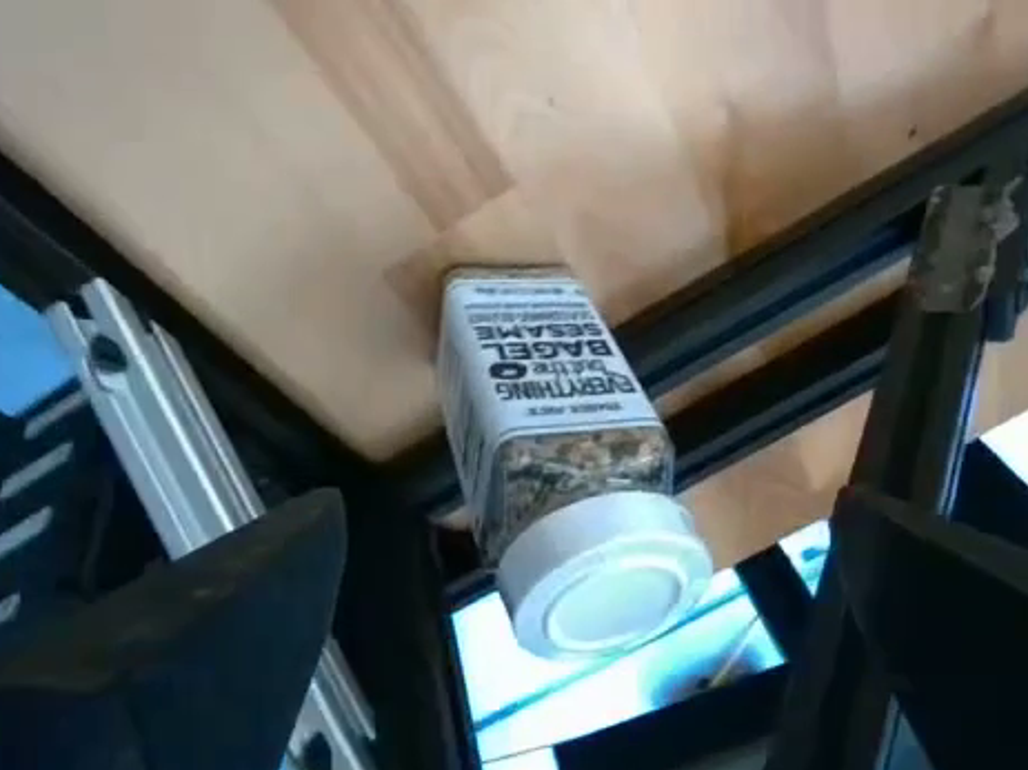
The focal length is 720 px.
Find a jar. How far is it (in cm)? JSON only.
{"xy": [562, 447], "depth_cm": 16.2}
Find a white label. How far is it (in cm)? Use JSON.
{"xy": [531, 367], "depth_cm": 18.0}
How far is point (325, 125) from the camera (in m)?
0.178
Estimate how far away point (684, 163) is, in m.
0.209
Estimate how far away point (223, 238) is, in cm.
19.0
